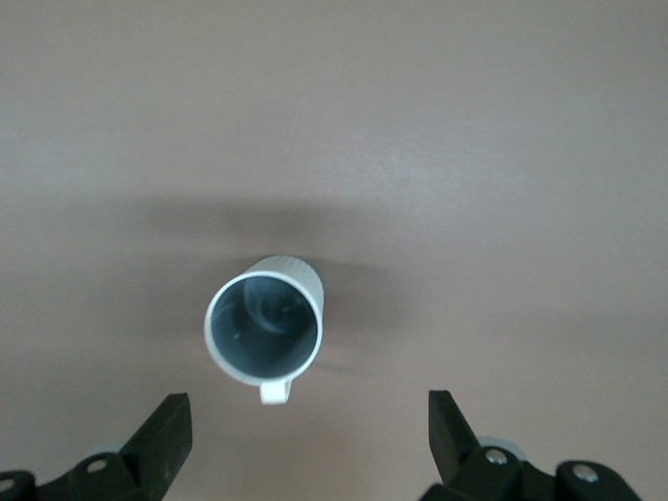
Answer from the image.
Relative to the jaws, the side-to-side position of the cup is 0.056m to the left.
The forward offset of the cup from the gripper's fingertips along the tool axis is 0.213m.
